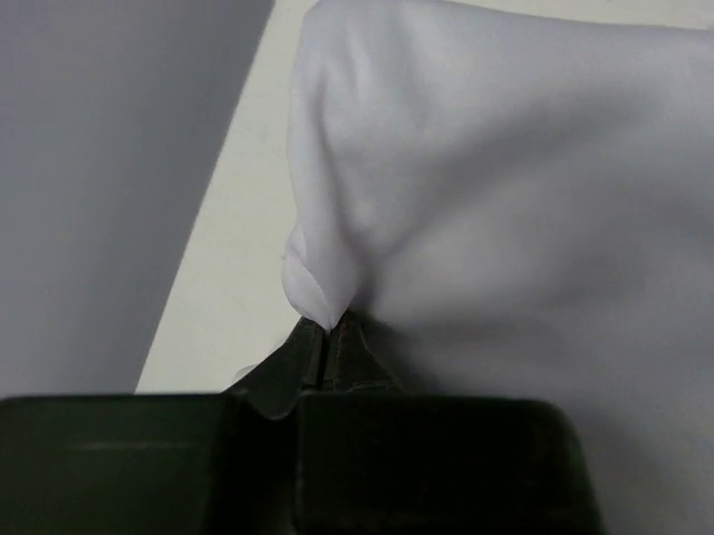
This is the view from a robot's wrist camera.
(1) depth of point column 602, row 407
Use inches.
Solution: around 4.3 inches
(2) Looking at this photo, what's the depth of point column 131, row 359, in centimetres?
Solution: around 30.2 centimetres
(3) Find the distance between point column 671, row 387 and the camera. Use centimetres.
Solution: around 10.1 centimetres
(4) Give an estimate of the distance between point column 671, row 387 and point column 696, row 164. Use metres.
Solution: around 0.051 metres
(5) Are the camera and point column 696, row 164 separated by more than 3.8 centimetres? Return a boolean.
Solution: true
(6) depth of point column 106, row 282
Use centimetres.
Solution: around 25.7 centimetres
